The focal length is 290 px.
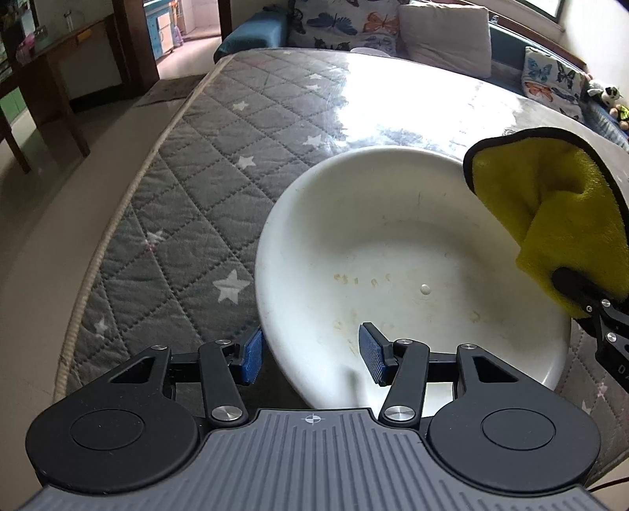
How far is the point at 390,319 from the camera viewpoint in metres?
0.188

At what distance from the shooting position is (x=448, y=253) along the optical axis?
0.712 feet

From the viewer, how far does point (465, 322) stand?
0.186 meters

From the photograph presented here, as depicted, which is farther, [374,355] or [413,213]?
[413,213]

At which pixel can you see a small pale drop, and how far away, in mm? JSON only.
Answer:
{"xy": [425, 289], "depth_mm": 200}

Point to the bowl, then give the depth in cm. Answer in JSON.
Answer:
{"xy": [413, 252], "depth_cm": 21.6}

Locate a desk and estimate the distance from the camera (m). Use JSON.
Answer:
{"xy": [189, 189], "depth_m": 0.251}

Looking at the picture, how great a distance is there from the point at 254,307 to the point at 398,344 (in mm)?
112

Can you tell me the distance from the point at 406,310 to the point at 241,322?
0.110 metres

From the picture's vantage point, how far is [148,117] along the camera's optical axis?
150.2 cm

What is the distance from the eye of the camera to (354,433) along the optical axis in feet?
0.181

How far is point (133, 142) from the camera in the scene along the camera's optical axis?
4.458 feet

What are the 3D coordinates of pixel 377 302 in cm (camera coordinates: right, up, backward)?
(4.4, -3.0, -19.4)

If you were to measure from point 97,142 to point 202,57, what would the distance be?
1.338 meters

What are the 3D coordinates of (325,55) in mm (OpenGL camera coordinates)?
(23, 379, -454)

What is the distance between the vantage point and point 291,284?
0.173 metres

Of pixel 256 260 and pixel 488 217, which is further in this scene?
pixel 488 217

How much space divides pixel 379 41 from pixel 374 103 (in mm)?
1342

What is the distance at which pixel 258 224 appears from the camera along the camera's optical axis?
231 mm

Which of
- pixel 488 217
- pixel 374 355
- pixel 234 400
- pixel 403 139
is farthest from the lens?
pixel 403 139
